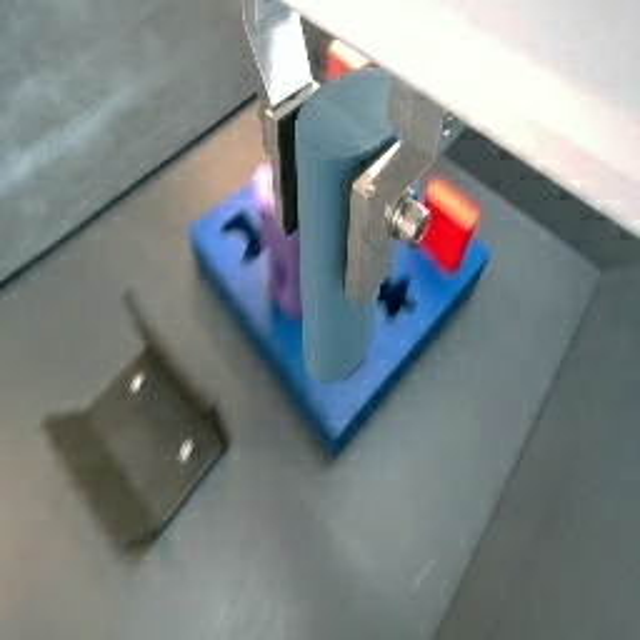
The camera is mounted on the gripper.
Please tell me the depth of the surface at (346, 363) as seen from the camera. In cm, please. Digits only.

19.0

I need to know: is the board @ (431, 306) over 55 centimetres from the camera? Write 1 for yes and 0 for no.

0

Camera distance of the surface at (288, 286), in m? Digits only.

0.342

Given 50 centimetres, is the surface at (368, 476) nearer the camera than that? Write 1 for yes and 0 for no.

1

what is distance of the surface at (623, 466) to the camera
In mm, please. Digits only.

299

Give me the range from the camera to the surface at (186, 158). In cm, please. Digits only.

52.8

